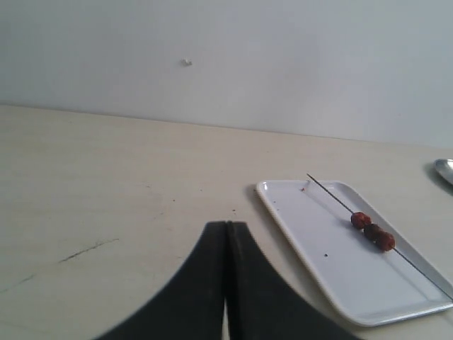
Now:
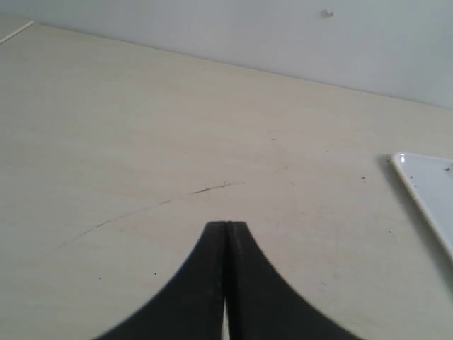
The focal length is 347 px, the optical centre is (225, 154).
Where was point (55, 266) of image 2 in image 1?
out of view
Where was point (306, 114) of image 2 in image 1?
[179, 156]
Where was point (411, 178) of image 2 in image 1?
[274, 202]
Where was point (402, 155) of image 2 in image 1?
[264, 183]
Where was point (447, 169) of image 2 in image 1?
[302, 189]
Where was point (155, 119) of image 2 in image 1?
[12, 185]
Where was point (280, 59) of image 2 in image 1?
[150, 105]
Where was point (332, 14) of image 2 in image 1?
[191, 63]
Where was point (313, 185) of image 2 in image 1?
[188, 226]
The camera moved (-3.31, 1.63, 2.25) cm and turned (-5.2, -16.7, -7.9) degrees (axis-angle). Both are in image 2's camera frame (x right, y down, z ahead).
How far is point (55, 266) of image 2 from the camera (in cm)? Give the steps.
In image 1: out of view, so can't triangulate
Depth by eye: about 28.4 cm
